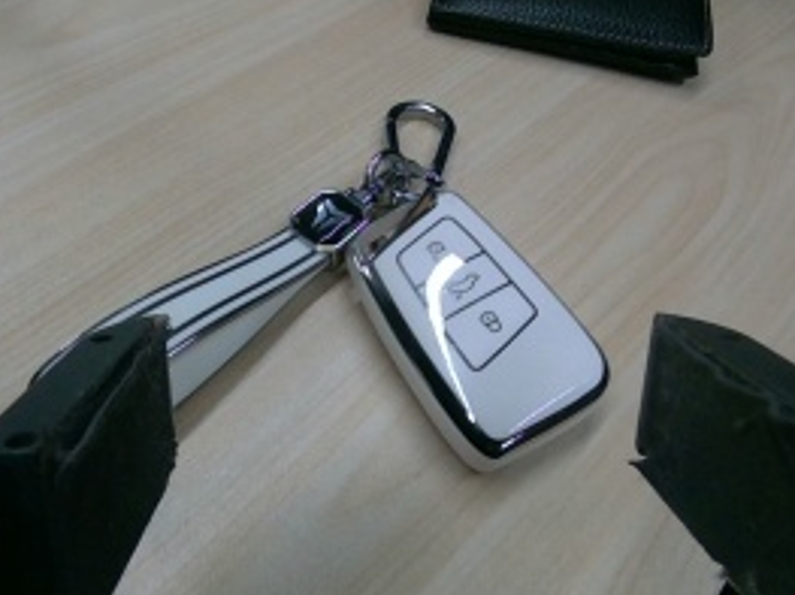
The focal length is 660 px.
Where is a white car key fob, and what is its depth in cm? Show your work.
Position in the image: (497, 354)
Opposite edges: (406, 227), (551, 435)
Size in the image = sqrt((551 - 406)^2 + (435 - 227)^2) = 254 px
Physical size: about 5.9 cm
Distance from the camera = focal length * physical size / size in the image = 660 * 5.9 / 254 = 15.3 cm
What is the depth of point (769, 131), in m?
0.23
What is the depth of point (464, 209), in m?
0.17
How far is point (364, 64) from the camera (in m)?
0.23
